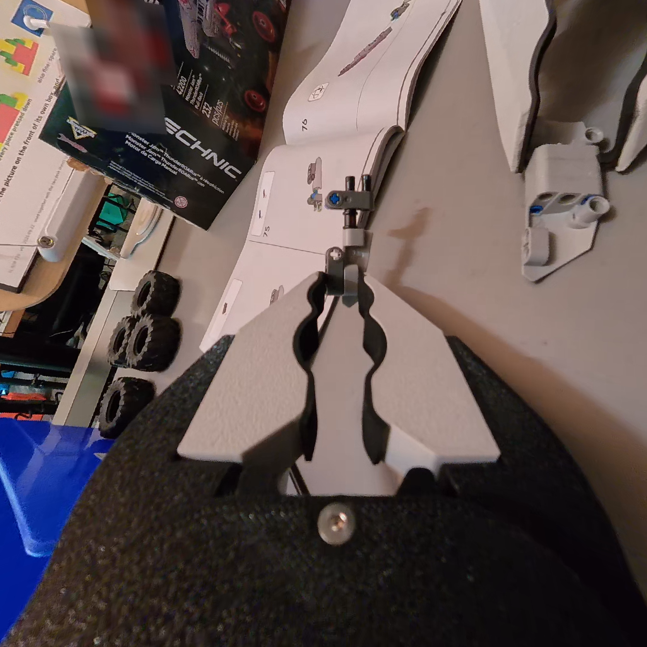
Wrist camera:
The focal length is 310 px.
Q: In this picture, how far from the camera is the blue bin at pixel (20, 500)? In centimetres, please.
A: The camera is 13 cm from the blue bin at pixel (20, 500).
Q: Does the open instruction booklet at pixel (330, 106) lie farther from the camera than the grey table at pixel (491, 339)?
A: yep
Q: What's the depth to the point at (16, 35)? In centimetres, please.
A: Around 30 cm.
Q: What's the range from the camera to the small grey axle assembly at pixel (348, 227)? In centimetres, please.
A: Its depth is about 15 cm.
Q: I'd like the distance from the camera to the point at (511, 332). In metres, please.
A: The camera is 0.12 m from the point at (511, 332).
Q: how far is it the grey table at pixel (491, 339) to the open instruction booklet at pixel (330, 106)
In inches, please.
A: Estimated: 8 in.
